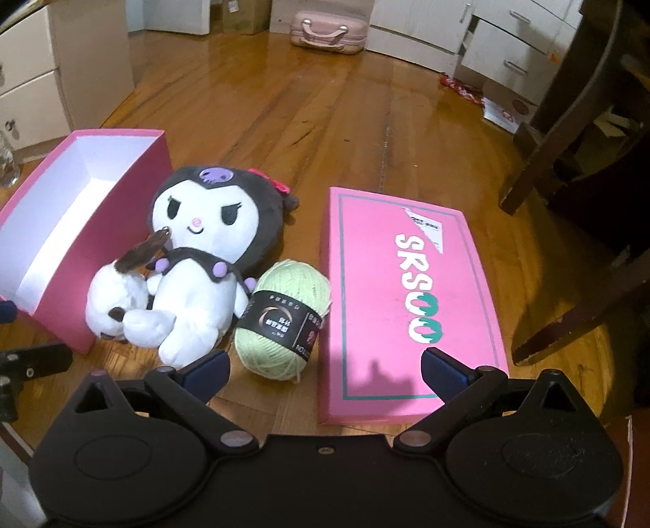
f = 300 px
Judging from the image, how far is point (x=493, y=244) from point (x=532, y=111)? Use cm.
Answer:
102.3 cm
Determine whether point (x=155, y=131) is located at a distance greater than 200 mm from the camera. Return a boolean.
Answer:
true
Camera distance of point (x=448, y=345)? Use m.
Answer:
0.284 m
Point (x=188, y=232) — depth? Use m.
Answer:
0.254 m
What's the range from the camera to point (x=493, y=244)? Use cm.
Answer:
45.3 cm
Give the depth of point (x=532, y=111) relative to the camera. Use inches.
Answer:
36.3 in
